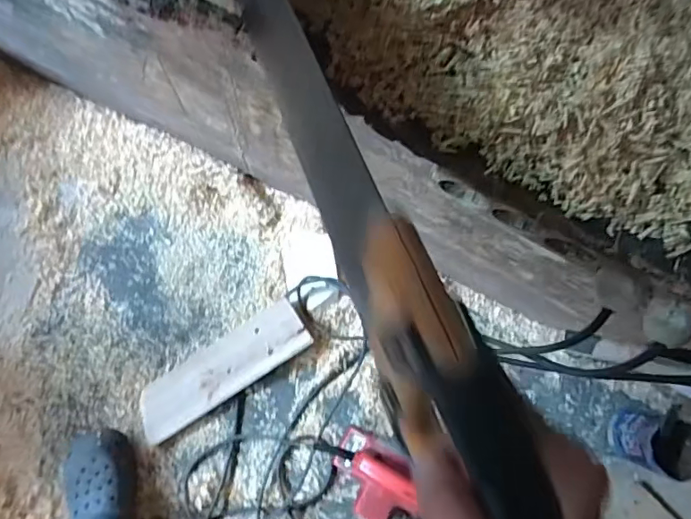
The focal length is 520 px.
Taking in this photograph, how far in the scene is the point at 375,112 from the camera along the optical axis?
306 mm

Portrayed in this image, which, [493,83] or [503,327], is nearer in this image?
[493,83]

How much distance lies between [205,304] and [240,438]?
26.2cm

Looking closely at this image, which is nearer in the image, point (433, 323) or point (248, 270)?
point (433, 323)

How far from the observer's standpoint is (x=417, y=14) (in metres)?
0.299

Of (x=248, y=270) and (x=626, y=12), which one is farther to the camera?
(x=248, y=270)

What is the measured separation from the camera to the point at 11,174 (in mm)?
977

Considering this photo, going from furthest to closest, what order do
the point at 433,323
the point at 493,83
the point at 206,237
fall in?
the point at 206,237 → the point at 493,83 → the point at 433,323

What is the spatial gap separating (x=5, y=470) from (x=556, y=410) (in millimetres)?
1040

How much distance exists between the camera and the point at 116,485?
89.6 cm

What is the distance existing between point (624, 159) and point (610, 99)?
0.117 feet

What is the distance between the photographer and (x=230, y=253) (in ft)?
3.360

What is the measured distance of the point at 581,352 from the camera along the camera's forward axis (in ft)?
3.254

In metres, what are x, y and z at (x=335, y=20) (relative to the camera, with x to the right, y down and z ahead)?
(-0.006, -0.140, 0.307)

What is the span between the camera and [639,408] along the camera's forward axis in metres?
1.067

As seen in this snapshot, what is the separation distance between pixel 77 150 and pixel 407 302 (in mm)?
968

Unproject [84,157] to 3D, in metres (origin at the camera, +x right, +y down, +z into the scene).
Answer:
(-0.492, -0.191, 0.988)

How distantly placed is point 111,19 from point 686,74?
0.554m

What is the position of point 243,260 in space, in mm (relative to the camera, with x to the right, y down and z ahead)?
(-199, 3, 1024)

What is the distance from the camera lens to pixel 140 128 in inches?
39.27

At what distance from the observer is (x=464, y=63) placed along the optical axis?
1.014 ft

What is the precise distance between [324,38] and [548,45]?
5.21 inches

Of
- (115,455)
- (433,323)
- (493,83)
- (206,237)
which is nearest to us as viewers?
(433,323)
